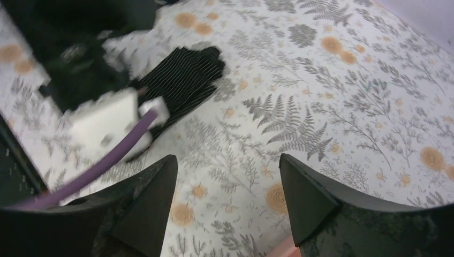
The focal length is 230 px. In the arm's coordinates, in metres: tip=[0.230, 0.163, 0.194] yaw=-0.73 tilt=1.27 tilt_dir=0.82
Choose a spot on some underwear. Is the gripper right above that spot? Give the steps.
Underwear: pixel (184, 80)
Going straight down, the gripper lands at: (220, 196)
Offset right in the picture ≈ -0.060 m
Offset up in the picture ≈ 0.182 m
Picture right, in the arm's axes = (cos(yaw), sin(yaw)) = (cos(-0.73), sin(-0.73)) = (0.745, -0.667)
Picture up, in the arm's axes = (-sin(yaw), cos(yaw)) = (0.667, 0.745)
Move = offset right · picture right + offset up · picture up = -0.060 · (0.745, -0.667) + 0.182 · (0.667, 0.745) = (0.077, 0.176) m
New position = tip + move = (0.230, 0.163) + (0.077, 0.176) = (0.307, 0.339) m
Distance to move = √(0.077² + 0.176²) = 0.192 m
Lined up (within 0.02 m)? 0.192 ≥ 0.02, so no
